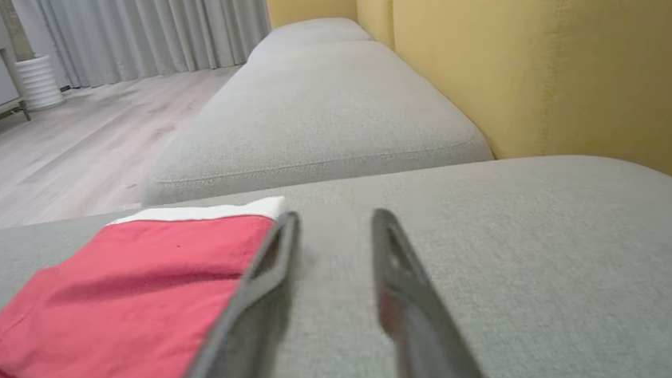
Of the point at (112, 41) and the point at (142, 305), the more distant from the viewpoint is the point at (112, 41).
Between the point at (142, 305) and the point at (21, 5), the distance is 402.6 cm.
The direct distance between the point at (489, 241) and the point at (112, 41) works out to 395.7 cm.
